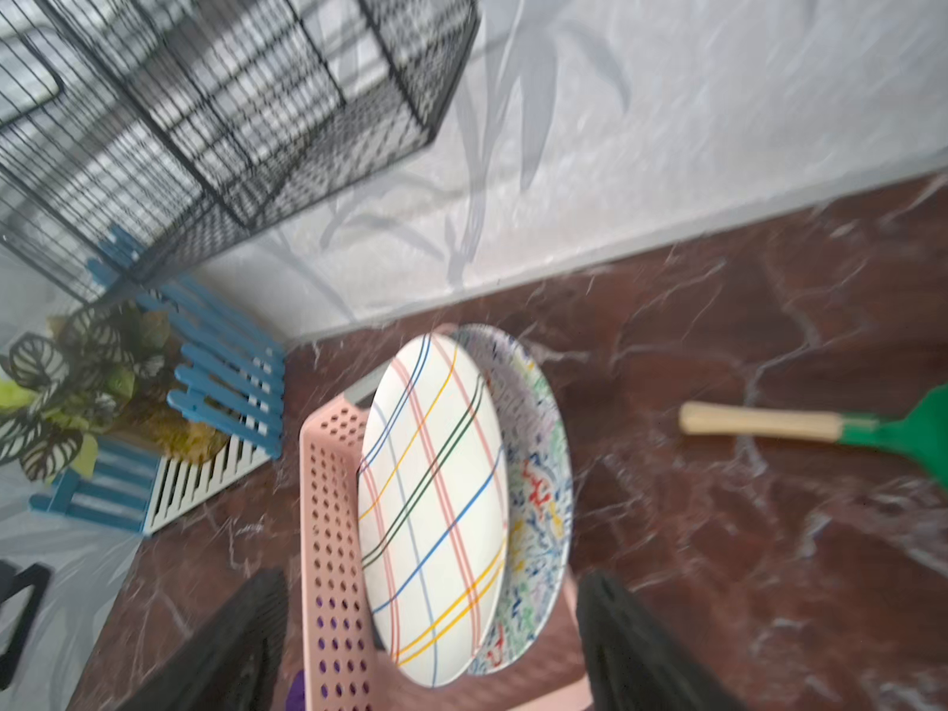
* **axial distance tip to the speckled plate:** 5.8in
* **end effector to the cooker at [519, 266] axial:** no cooker in view
